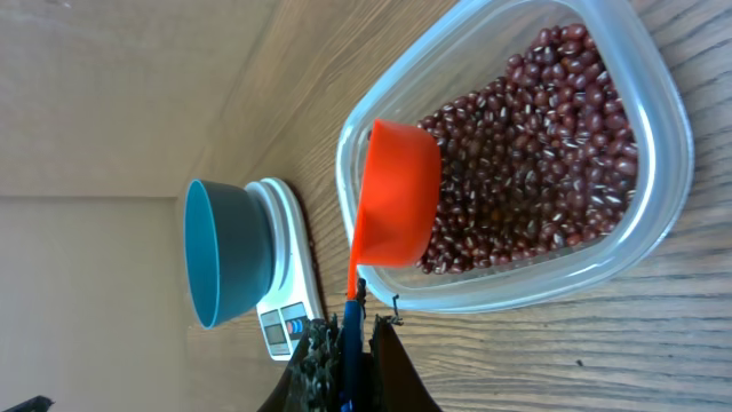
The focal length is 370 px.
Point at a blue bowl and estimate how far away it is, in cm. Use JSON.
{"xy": [230, 255], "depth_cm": 35.8}
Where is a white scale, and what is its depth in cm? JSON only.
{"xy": [288, 307], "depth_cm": 42.0}
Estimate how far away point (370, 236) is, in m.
0.134
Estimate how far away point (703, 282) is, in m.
0.148
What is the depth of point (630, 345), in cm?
16.9
